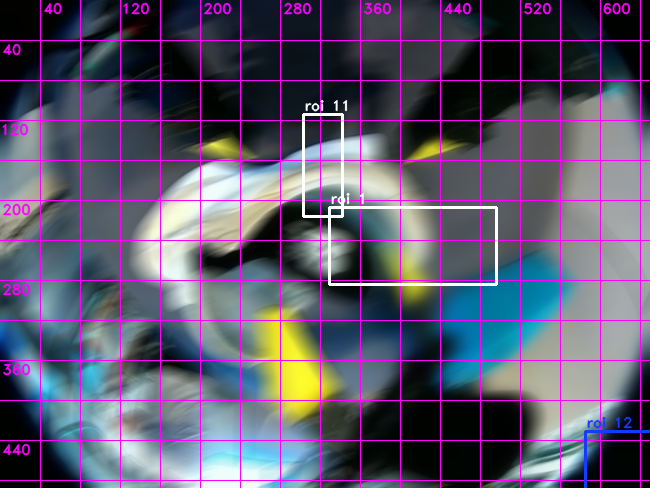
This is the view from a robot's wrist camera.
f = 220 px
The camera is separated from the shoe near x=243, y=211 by 11 cm.
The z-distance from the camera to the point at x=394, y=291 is 11 cm.
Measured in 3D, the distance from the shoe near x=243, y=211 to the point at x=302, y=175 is 4 cm.
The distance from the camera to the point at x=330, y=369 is 49 cm.
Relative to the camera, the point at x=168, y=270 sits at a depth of 15 cm.
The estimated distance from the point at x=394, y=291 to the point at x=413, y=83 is 19 cm.
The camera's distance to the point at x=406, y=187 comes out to 12 cm.
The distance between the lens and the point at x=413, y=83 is 15 cm.
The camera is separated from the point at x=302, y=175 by 12 cm.
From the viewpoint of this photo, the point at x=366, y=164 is 13 cm away.
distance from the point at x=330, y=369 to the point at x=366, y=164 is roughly 54 cm
